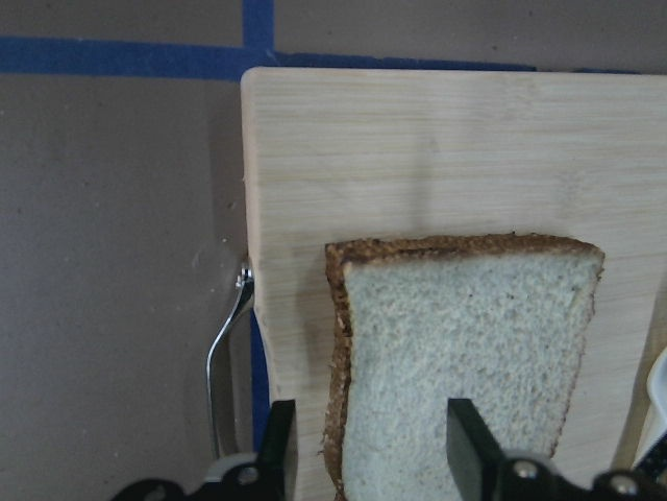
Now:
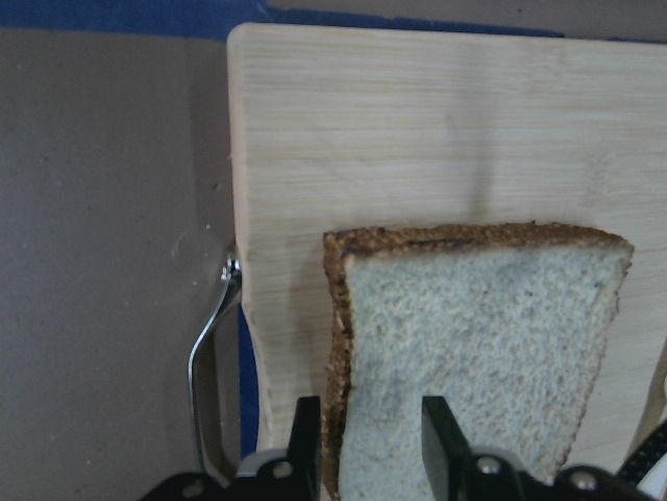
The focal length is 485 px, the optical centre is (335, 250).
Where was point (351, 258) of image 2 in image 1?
[349, 265]
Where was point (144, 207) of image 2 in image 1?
[169, 223]
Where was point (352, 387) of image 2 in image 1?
[352, 381]
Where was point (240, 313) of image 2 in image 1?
[252, 316]
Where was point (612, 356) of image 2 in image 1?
[595, 357]
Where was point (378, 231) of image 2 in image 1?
[373, 241]
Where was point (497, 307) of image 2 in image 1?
[482, 309]
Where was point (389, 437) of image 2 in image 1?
[387, 429]
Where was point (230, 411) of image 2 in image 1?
[244, 408]
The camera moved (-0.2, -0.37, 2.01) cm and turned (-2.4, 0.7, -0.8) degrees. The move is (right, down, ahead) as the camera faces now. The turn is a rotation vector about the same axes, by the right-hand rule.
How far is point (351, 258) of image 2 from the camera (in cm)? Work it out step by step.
Match in image 1: (349, 265)
Lens distortion: small
With the camera's turn undone = (349, 265) rotated by (2.4, -0.7, 0.8) degrees = (343, 245)
Shift in y = 245 - 258 = -13 px
Pixels from centre = 245 - 250 = -5 px
Depth = (focal length × move down - pixels from centre × move ahead) / shift = (485 × (-0.37) - (-5) × 2.01) / (-13) = (-179.45 - (-10.05)) / (-13) = -169.4 / (-13) = 13.0 cm
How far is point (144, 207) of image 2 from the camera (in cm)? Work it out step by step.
Match in image 1: (169, 223)
Lens distortion: small
With the camera's turn undone = (169, 223) rotated by (2.4, -0.7, 0.8) degrees = (162, 200)
Shift in x = 162 - 144 = 18 px
Pixels from centre = 162 - 335 = -173 px
Depth = (focal length × move right - pixels from centre × move ahead) / shift = (485 × (-0.2) - (-173) × 2.01) / 18 = (-97 - (-347.73)) / 18 = 250.73 / 18 = 13.9 cm
